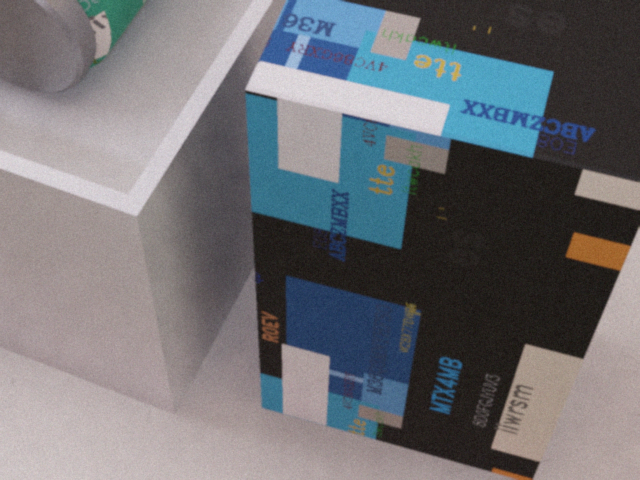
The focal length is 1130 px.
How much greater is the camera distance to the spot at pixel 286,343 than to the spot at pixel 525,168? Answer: 100 mm
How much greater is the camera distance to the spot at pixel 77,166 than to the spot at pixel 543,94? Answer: 197 mm
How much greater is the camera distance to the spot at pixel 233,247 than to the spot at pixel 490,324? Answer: 87 mm
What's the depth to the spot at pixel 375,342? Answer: 349 mm
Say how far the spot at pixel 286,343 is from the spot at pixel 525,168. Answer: 127 mm
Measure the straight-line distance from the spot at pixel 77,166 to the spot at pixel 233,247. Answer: 98 mm
